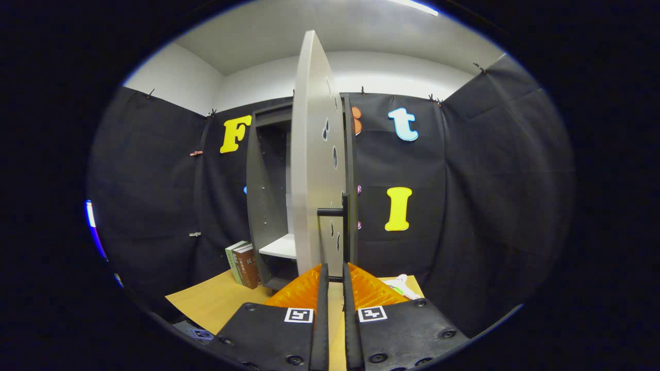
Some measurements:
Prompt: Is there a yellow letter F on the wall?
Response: Yes, a yellow letter F is on the black wall.

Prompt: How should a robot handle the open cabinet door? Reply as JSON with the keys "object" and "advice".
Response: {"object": "cabinet door", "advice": "Hold it by the handle and swing it slowly on its hinges, without forcing it."}

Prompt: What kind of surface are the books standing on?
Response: The books are standing on a light wooden surface.

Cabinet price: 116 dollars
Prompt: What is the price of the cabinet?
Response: The cabinet's price is 116 dollars.

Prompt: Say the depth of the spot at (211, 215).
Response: About 971 mm.

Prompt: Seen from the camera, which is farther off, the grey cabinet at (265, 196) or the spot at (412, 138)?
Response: The spot at (412, 138).

